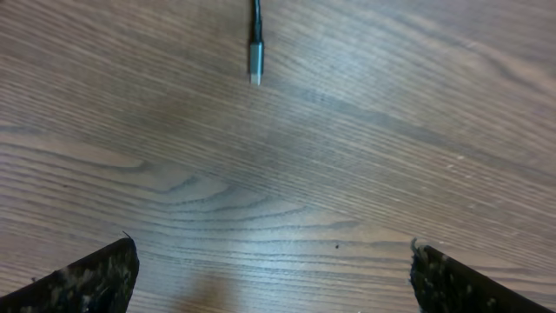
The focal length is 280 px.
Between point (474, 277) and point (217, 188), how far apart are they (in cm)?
18.9

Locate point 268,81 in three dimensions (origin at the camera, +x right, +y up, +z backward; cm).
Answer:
(-0.8, 5.6, -20.8)

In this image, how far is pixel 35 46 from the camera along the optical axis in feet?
0.640

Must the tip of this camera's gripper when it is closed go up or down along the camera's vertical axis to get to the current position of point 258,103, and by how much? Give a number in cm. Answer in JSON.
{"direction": "up", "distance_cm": 7.4}

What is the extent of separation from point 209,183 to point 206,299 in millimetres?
116

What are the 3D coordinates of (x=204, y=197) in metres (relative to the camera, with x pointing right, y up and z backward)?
(-0.061, -0.033, -0.232)

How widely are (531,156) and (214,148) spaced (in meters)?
0.264

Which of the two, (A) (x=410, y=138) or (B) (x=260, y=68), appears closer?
(B) (x=260, y=68)

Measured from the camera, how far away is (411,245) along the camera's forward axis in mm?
255

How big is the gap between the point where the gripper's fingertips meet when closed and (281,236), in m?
0.154

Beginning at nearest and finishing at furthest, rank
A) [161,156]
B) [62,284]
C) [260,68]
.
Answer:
[62,284]
[260,68]
[161,156]

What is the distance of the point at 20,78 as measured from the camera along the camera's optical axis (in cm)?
20.0

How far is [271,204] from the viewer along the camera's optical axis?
23.7cm

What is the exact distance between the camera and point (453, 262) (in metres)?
0.078

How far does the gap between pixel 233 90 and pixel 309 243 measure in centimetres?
14.4

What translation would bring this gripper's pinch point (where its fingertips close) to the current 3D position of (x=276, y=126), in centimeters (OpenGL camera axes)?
(-0.1, 5.7, -12.3)

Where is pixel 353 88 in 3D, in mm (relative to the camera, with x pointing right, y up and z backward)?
(56, 52, -213)

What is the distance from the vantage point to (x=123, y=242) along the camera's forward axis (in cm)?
8.9

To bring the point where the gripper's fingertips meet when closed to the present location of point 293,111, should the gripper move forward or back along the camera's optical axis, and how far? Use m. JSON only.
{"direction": "forward", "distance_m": 0.120}

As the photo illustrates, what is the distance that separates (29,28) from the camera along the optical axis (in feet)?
0.629

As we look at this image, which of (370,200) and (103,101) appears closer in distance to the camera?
(103,101)

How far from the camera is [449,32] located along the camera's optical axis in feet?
0.671

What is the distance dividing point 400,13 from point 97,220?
11.25 inches

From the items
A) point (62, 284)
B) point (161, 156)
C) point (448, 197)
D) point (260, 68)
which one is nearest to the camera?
point (62, 284)

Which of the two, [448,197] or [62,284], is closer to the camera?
[62,284]

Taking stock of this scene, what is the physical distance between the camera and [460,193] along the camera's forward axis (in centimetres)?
24.2

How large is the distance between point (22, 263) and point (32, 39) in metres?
0.187
